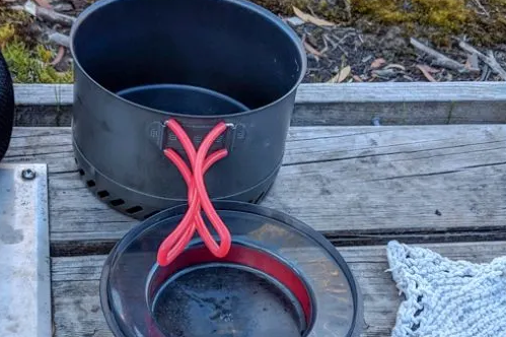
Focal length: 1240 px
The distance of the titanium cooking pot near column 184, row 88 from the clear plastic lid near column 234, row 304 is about 195 millimeters.
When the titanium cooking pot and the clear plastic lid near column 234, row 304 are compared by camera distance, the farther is the titanium cooking pot.
